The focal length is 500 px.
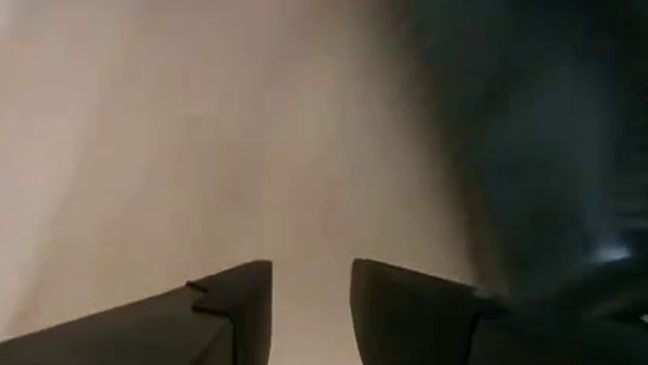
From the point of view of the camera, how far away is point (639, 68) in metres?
0.151

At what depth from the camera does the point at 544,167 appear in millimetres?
150

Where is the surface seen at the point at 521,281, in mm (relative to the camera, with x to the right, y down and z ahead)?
(56, 28, 147)

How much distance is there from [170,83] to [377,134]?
0.060 m

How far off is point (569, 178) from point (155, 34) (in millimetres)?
124

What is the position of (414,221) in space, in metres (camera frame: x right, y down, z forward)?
(0.025, 0.011, 0.145)

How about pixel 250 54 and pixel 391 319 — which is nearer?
pixel 391 319

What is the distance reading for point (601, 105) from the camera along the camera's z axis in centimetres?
15.1

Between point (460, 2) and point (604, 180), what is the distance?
0.214ft

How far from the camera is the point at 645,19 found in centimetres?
15.2

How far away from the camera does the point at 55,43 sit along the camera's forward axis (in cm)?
13.2

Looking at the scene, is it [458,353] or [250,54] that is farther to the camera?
[250,54]

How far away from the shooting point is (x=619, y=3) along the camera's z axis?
0.152 meters

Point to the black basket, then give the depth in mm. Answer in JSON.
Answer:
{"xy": [572, 134], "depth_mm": 151}

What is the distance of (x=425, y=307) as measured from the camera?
7.5cm

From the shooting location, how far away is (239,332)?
0.067 m

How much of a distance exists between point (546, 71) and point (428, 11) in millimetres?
38
